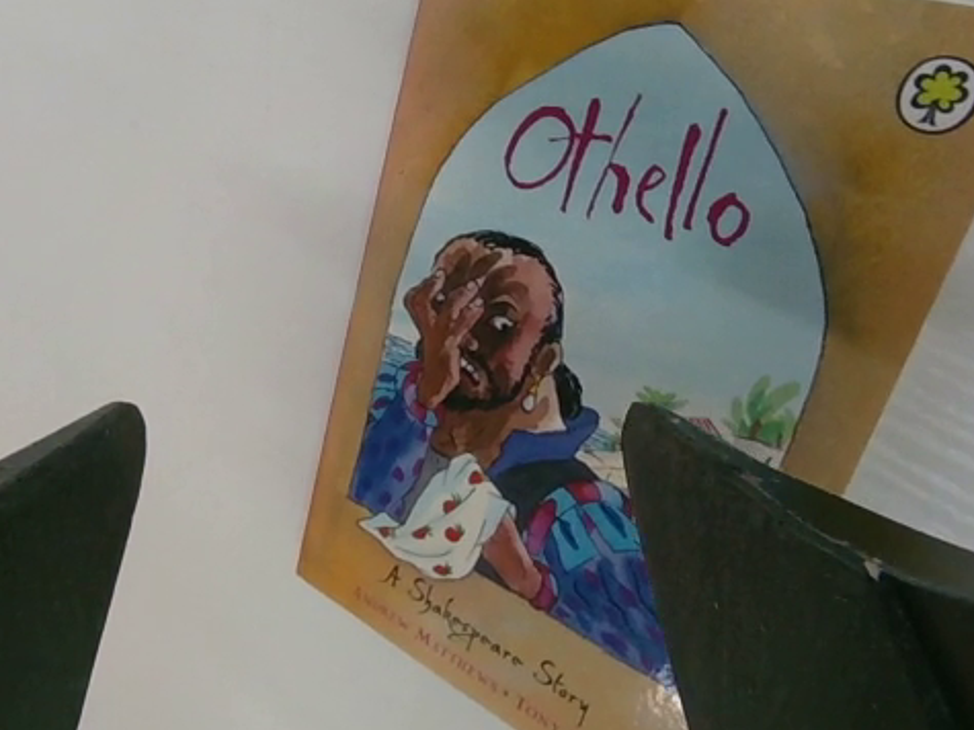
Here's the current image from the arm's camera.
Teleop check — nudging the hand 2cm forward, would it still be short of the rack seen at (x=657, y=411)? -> This photo doesn't show any rack.
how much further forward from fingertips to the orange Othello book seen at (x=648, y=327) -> 3.6cm
